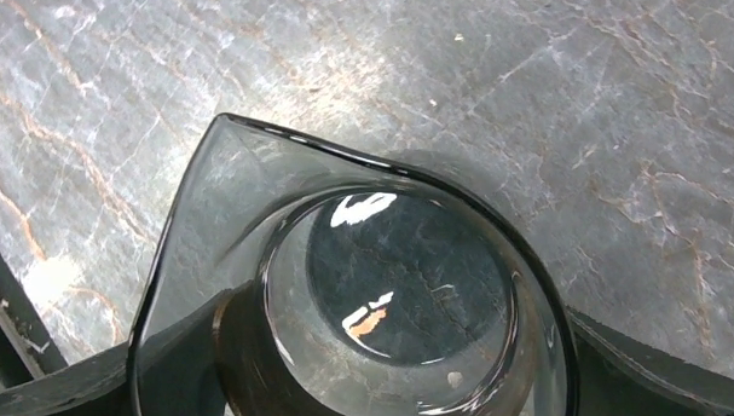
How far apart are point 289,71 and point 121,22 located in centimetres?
7.5

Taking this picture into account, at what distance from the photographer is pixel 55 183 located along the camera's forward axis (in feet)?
0.763

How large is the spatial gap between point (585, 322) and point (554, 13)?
12.9 cm

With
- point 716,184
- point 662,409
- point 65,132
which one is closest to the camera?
point 662,409

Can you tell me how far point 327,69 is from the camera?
21.1cm

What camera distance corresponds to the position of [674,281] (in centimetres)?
19.1

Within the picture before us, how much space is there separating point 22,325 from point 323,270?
0.149m

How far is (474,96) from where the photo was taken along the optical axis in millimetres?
201

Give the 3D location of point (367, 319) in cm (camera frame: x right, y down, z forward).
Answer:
(0.0, 4.5, 20.8)

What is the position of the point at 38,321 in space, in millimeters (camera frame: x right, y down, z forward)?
(-150, 52, 240)

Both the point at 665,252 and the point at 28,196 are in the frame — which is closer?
the point at 665,252

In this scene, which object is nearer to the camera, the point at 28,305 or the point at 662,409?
the point at 662,409

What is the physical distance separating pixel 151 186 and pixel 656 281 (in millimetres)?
207

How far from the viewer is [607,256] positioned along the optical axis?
195 millimetres

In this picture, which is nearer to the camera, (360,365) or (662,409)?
(662,409)

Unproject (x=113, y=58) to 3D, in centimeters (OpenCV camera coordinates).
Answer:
(-10.6, -6.2, 22.5)

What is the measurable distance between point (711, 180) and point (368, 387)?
5.93 inches

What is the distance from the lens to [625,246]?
0.194m

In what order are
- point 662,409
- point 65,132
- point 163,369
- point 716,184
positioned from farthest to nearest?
point 65,132, point 716,184, point 163,369, point 662,409

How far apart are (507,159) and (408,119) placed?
41mm

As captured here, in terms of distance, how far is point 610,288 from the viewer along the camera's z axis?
195mm

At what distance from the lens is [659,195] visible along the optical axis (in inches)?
7.53

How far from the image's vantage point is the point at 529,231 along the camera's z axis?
20.0 centimetres
